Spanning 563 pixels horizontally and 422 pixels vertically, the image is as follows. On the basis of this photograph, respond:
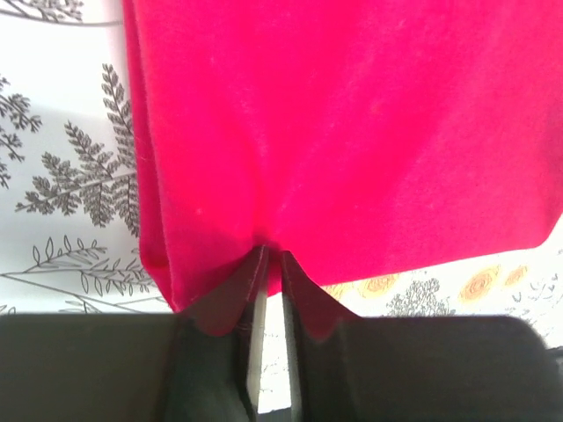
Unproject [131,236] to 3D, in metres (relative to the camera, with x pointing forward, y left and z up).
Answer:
(0.129, 0.054, -0.008)

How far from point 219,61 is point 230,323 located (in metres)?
0.076

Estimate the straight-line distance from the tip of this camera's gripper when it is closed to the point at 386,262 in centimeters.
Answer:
6.0

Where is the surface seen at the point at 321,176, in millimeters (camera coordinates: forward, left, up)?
(135, -18, 15)

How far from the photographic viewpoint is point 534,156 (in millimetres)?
175

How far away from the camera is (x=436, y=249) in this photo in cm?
18.0

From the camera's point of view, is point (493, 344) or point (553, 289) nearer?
point (493, 344)

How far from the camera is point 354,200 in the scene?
0.146 metres

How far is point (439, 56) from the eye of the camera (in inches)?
5.04

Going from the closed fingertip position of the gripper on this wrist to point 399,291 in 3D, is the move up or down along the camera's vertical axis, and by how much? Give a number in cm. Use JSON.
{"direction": "down", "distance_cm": 3.1}

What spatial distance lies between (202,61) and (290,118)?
0.114 feet

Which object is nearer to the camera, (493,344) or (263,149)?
(493,344)

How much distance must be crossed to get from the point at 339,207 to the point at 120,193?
85mm

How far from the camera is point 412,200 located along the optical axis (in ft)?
0.509

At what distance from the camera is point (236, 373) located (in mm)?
67

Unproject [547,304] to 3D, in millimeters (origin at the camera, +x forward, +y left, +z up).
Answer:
(334, -267, -89)

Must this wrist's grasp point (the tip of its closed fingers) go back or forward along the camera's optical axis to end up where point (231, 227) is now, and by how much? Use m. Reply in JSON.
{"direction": "back", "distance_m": 0.021}

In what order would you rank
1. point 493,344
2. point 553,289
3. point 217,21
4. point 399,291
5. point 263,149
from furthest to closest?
point 553,289 > point 399,291 > point 263,149 > point 217,21 > point 493,344

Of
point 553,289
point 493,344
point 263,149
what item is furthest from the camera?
point 553,289

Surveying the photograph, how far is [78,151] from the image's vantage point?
10.7cm

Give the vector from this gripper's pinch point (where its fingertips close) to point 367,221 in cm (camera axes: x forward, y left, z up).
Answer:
(0.2, -4.2, 1.5)

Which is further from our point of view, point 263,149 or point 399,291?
point 399,291

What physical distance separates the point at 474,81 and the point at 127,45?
0.427 feet

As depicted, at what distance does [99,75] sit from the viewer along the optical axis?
3.87 inches

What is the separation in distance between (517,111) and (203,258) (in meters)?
0.155

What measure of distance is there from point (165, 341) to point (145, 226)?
0.092 meters

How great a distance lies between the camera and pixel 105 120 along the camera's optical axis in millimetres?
105
